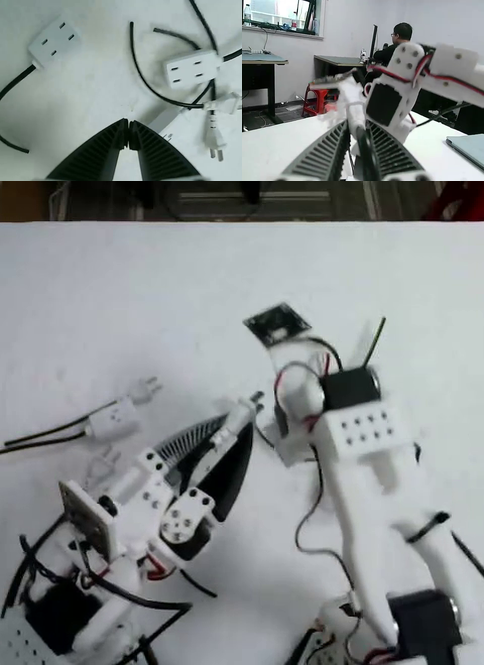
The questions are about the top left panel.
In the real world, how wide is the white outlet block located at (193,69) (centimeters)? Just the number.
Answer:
3.0
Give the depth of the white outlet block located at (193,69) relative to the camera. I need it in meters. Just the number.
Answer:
0.183
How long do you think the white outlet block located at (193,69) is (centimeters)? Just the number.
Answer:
5.7
